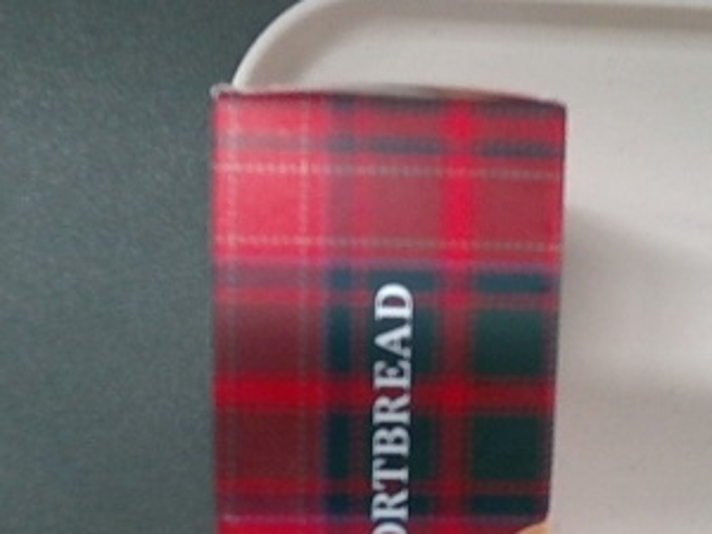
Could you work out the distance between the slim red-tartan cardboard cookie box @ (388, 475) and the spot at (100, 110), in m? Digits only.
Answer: 0.130
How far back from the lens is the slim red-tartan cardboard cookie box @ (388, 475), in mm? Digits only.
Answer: 109
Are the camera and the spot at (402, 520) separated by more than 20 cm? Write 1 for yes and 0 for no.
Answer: 0
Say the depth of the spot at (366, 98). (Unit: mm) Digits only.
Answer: 108
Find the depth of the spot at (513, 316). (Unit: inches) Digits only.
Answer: 4.3
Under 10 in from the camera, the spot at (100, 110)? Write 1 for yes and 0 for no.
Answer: 1
